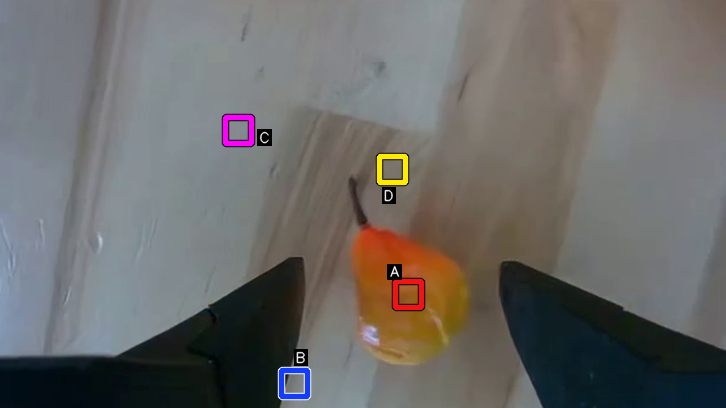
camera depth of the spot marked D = 11.4 cm
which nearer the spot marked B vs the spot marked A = The spot marked A
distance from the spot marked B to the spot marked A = 5.3 cm
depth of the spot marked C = 11.4 cm
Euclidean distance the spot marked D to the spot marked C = 4.6 cm
